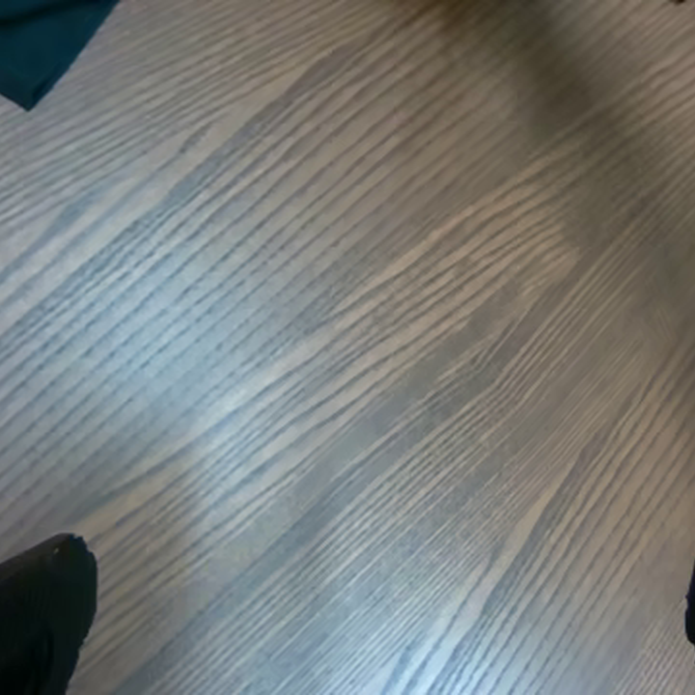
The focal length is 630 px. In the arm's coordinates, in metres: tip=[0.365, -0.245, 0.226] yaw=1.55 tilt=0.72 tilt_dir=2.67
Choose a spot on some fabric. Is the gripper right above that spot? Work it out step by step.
Fabric: pixel (14, 41)
Going straight down, the gripper lands at: (221, 494)
Error right in the image ≈ -0.114 m
Error up in the image ≈ 0.217 m
Image right, in the arm's axes = (cos(yaw), sin(yaw)) = (cos(1.55), sin(1.55)) = (0.021, 1.000)
Image up, in the arm's axes = (-sin(yaw), cos(yaw)) = (-1.000, 0.021)
Move = error right × image right + error up × image up = -0.114 × (0.021, 1.000) + 0.217 × (-1.000, 0.021) = (-0.219, -0.109) m
Goal = tip + move = (0.365, -0.245) + (-0.219, -0.109) = (0.146, -0.354) m
Length of the move = √((-0.219)² + (-0.109)²) = 0.245 m
Lined up (within 0.02 m)? 0.245 ≥ 0.02, so no
